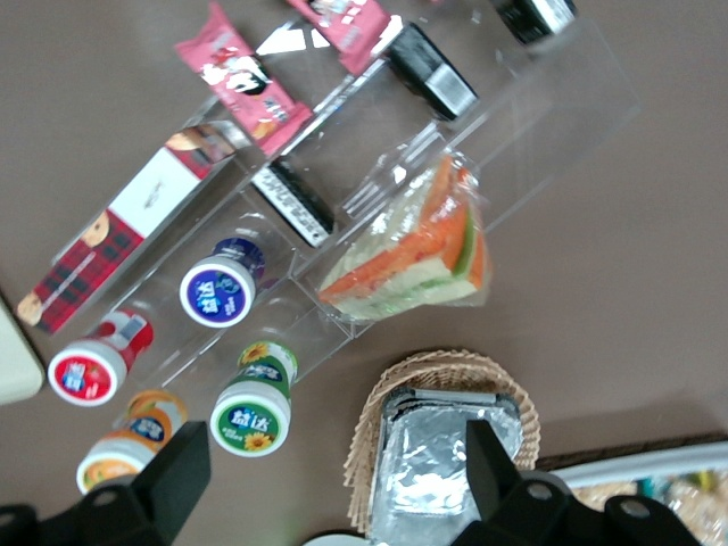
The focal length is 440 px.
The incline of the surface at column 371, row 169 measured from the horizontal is 0°.
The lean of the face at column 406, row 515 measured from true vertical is 88°.
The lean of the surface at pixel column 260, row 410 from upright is 85°.
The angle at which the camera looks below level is 70°.
